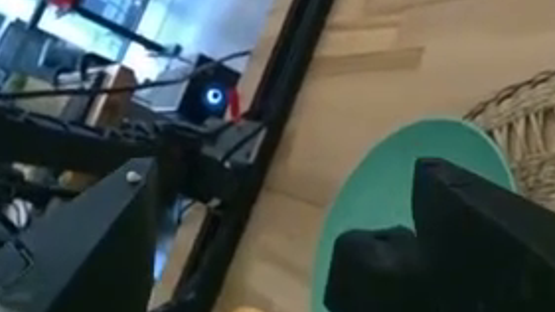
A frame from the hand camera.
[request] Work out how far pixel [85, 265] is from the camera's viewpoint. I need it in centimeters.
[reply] Approximately 7 centimetres.
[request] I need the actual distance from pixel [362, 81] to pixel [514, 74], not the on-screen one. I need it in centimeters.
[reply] Approximately 19 centimetres.
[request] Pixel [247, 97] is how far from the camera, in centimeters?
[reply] Approximately 82 centimetres.
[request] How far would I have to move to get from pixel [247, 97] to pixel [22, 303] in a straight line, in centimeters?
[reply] Approximately 76 centimetres.
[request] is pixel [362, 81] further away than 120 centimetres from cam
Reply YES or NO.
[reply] NO.
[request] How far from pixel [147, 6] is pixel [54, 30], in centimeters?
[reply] Approximately 63 centimetres.
